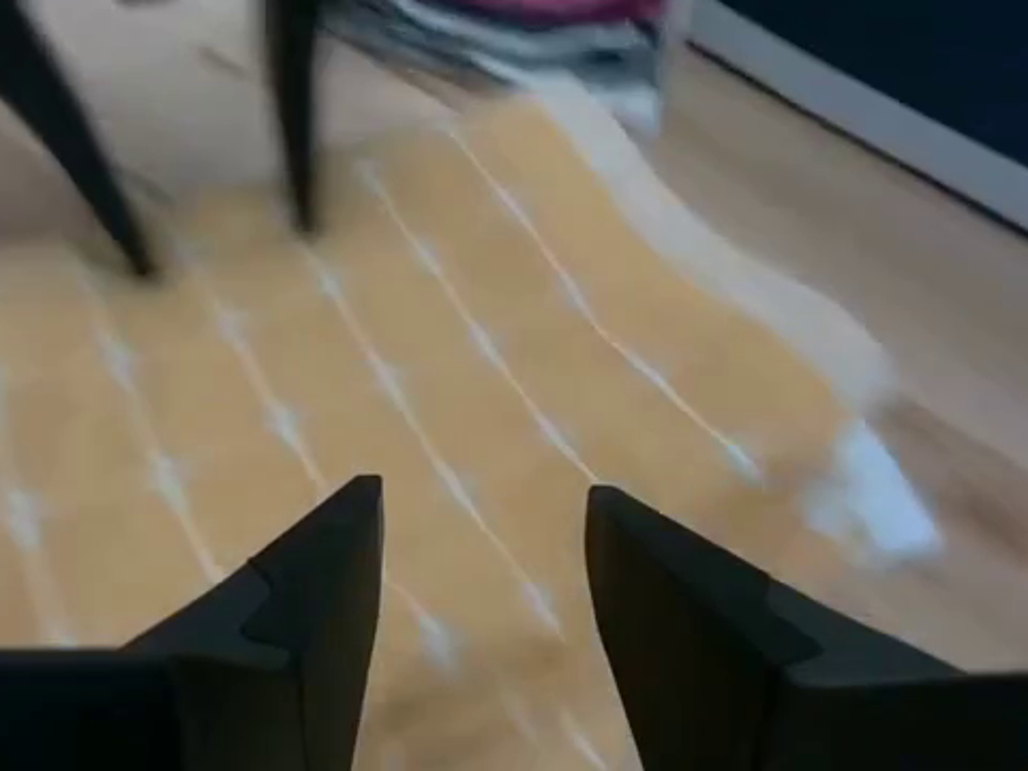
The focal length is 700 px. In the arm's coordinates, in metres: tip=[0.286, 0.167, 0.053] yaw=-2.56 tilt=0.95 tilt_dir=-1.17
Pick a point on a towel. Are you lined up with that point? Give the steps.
Towel: pixel (270, 407)
Going straight down, the gripper lands at: (412, 598)
Gap right in the picture ≈ -0.036 m
Gap up in the picture ≈ 0.045 m
Picture right, in the arm's axes = (cos(yaw), sin(yaw)) = (cos(-2.56), sin(-2.56)) = (-0.836, -0.549)
Picture up, in the arm's axes = (-sin(yaw), cos(yaw)) = (0.549, -0.836)
Move = gap right × picture right + gap up × picture up = -0.036 × (-0.836, -0.549) + 0.045 × (0.549, -0.836) = (0.055, -0.018) m
New position = tip + move = (0.286, 0.167) + (0.055, -0.018) = (0.341, 0.149) m
Distance to move = √(0.055² + (-0.018)²) = 0.058 m
Lined up (within 0.02 m)? 0.058 ≥ 0.02, so no
